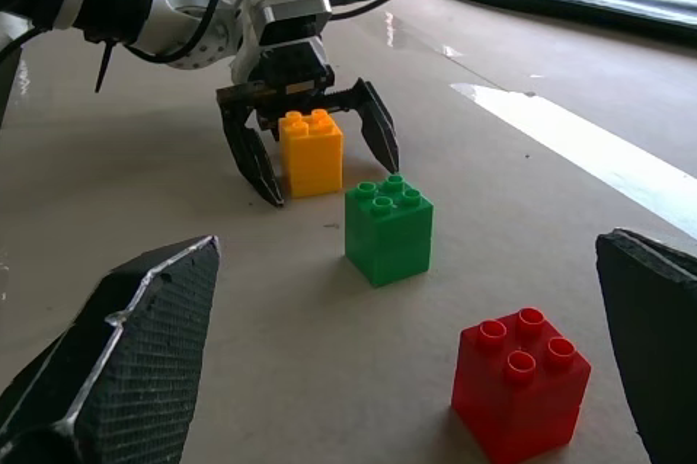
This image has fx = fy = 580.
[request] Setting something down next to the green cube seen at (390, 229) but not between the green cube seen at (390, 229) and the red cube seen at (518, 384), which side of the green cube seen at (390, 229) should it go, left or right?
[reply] Left.
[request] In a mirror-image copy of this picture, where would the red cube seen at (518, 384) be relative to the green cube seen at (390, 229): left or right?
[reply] Left.
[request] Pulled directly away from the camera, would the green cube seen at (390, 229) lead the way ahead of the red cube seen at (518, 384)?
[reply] Yes.
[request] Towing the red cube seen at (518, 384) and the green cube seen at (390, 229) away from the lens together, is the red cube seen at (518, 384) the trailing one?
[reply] Yes.
